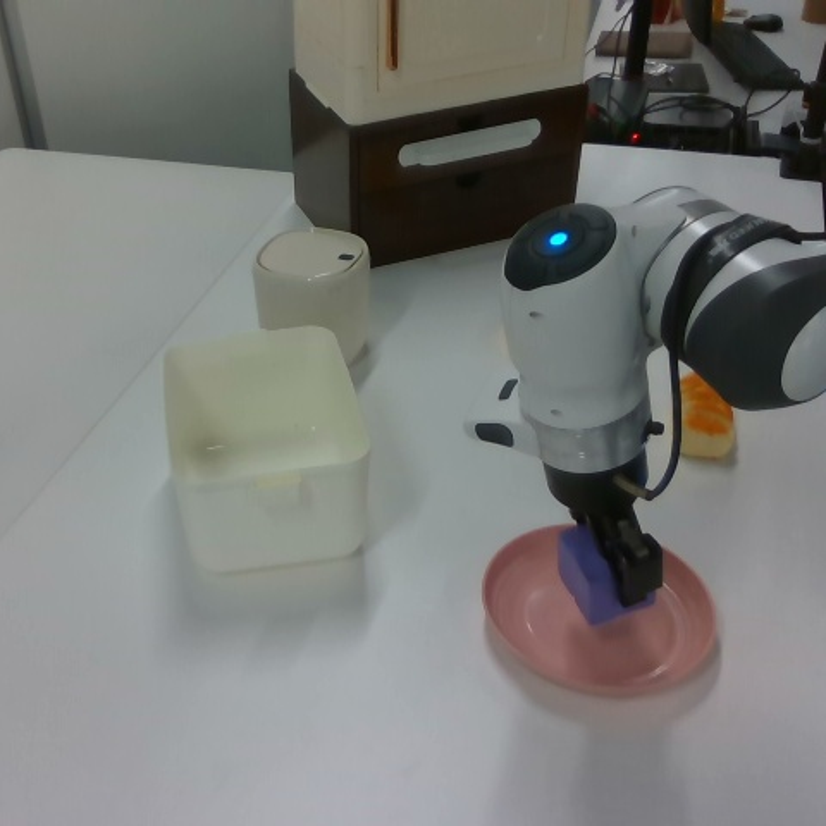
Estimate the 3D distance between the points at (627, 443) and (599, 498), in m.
0.06
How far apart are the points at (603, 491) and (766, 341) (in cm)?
18.5
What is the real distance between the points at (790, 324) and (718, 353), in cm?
4.4
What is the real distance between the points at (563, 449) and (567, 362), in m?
0.09
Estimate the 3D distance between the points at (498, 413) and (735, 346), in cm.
18.6
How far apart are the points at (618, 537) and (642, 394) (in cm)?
12.9
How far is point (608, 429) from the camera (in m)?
0.70
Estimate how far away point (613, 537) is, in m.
0.78
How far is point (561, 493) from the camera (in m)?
0.78
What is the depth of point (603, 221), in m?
0.64
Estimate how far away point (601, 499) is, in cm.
75.9
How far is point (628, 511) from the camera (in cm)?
77.2
